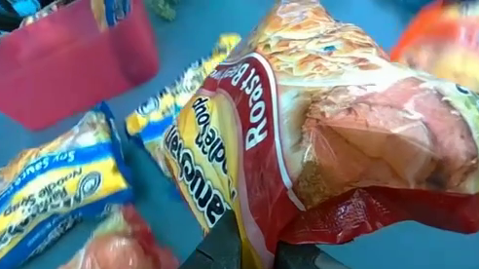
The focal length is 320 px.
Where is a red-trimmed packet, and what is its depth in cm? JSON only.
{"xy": [325, 141], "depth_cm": 7.9}
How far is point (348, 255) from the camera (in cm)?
16.9
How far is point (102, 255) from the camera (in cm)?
17.6
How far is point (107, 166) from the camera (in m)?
0.241
